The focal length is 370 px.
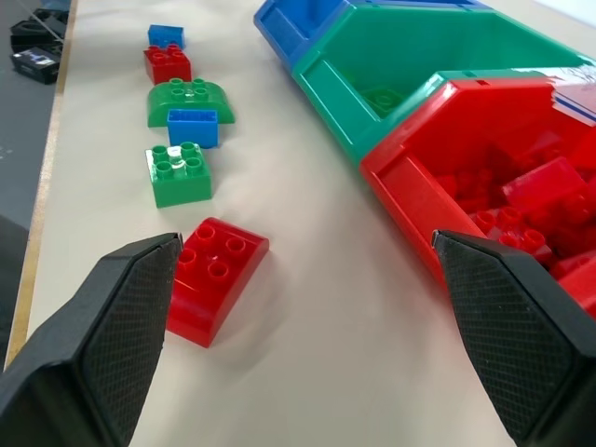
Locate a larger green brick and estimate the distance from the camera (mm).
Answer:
[191,101], 265 mm

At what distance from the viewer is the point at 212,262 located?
6.50 inches

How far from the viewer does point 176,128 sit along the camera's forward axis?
0.239 meters

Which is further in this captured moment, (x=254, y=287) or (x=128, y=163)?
(x=128, y=163)

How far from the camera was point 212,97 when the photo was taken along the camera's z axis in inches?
10.80

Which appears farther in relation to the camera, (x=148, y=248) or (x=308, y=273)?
(x=308, y=273)

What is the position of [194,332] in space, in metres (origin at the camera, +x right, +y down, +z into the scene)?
(-0.041, 0.046, 0.153)

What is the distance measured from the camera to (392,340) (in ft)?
0.548

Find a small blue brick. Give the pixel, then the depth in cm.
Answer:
[193,127], 24.1 cm

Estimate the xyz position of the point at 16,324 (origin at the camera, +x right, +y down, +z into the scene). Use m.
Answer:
(-0.110, 0.041, 0.145)

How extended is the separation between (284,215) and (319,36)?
0.494 feet

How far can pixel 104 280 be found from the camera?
0.226ft

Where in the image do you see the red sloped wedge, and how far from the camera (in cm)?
(215, 280), 15.9 cm

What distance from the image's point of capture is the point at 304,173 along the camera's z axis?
0.814 feet

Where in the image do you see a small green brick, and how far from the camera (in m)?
(182, 173), 0.210 m

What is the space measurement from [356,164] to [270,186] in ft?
0.182

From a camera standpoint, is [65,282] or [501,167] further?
[501,167]

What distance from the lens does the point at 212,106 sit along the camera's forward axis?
10.69 inches

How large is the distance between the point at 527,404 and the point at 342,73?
273mm

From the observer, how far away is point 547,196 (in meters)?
0.199

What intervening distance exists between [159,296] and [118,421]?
2.7 cm
